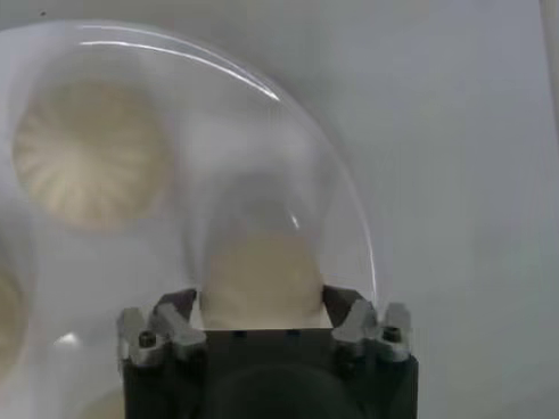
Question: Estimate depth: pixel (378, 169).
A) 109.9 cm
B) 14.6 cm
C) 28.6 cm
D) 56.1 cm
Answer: C

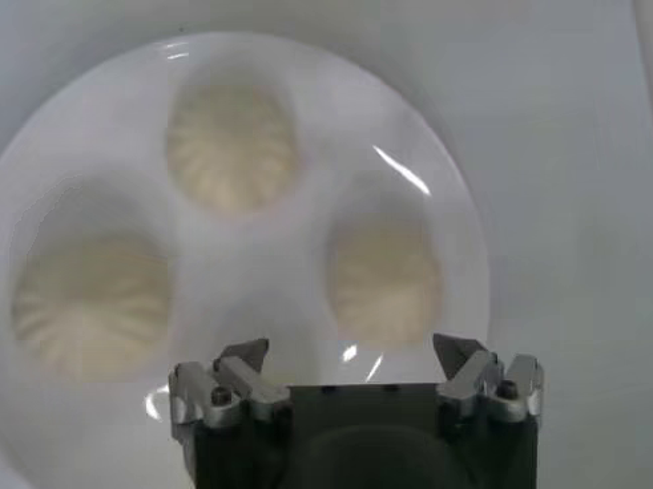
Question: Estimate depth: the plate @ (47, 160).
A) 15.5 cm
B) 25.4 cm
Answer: B

